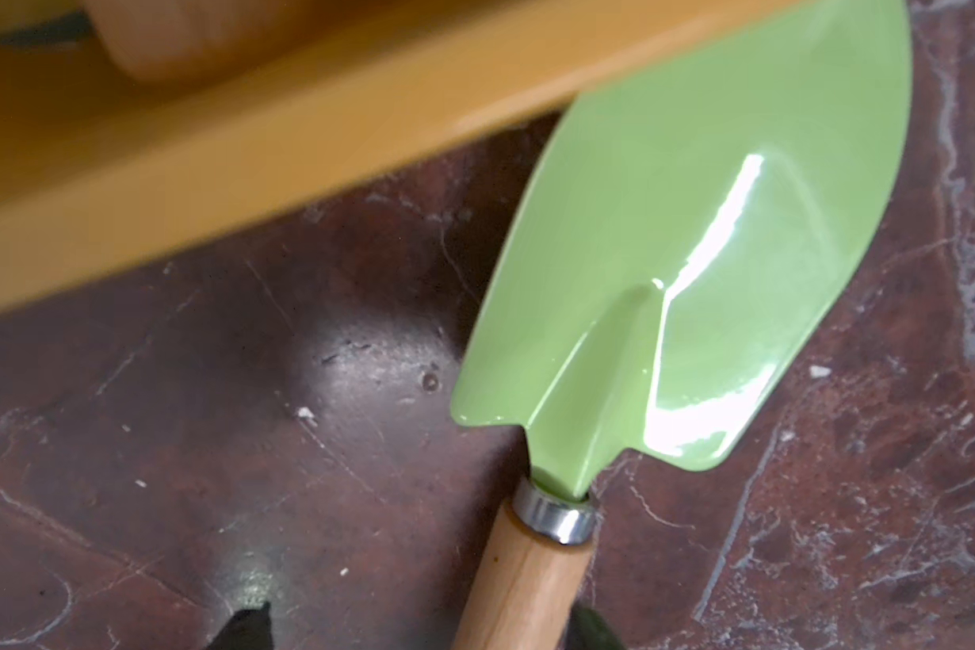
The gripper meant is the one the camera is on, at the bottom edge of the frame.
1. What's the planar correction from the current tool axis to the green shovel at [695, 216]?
right: 53 millimetres, up: 61 millimetres
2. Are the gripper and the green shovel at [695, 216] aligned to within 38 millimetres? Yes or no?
no
